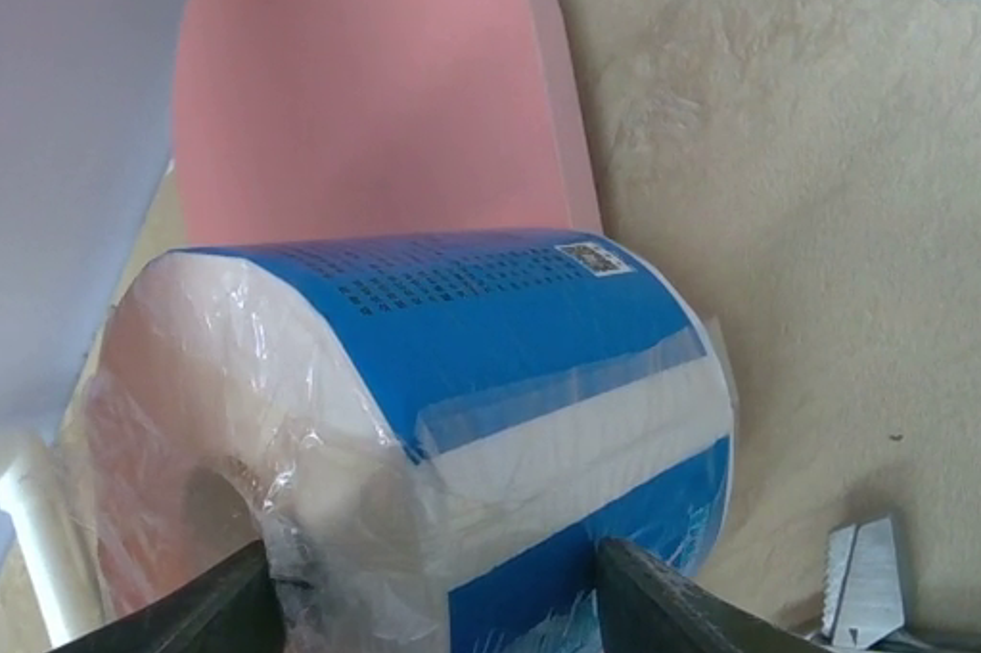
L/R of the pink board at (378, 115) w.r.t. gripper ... Left.
